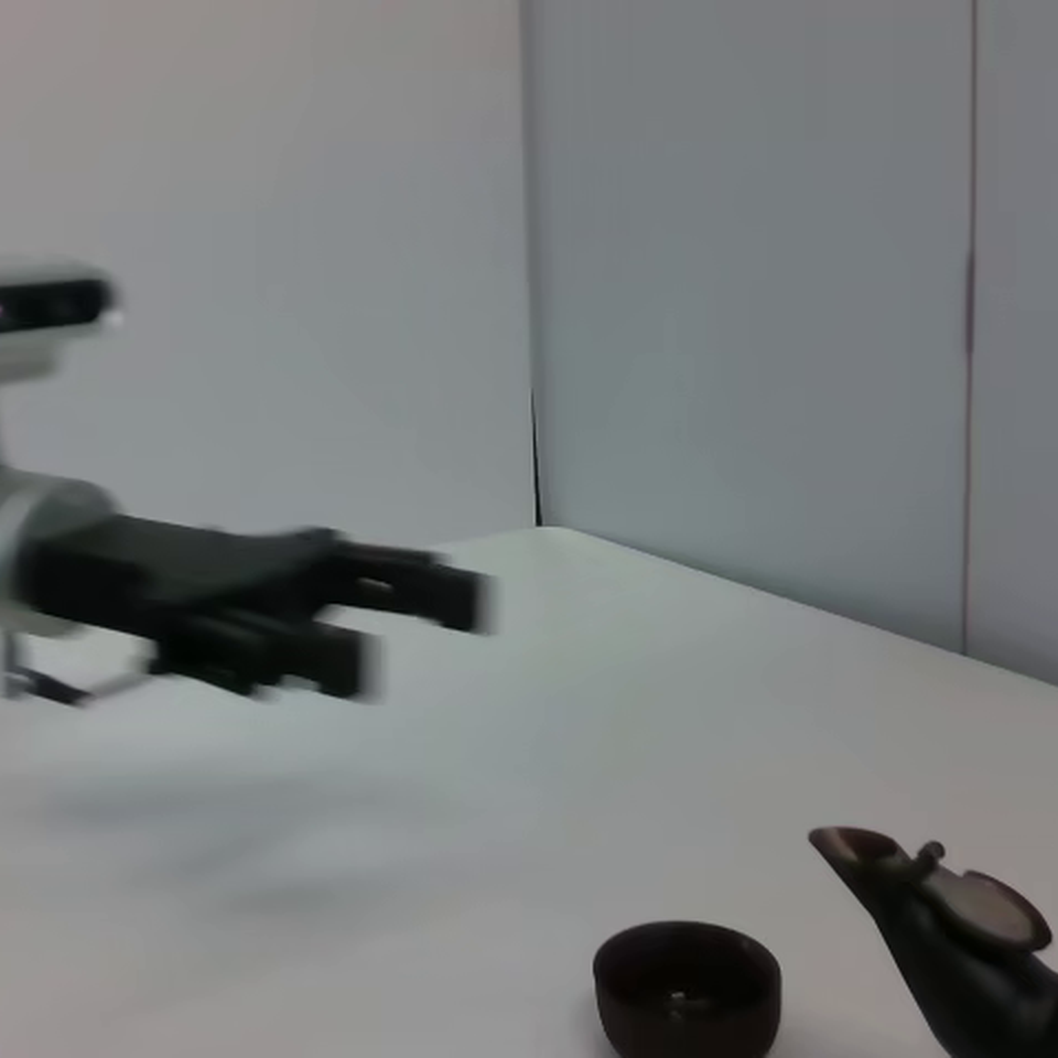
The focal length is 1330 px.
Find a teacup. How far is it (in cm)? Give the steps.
Location: (686, 984)
Endpoints: (596, 989), (781, 989)
Apparent span = 781 - 596 = 185 px
Actual span: about 5.0 cm
Distance from the camera = focal length * actual span / apparent span = 1330 * 5.0 / 185 = 35.9 cm
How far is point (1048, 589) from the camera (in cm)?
65.6
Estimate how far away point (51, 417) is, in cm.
86.2
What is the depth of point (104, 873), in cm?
51.2
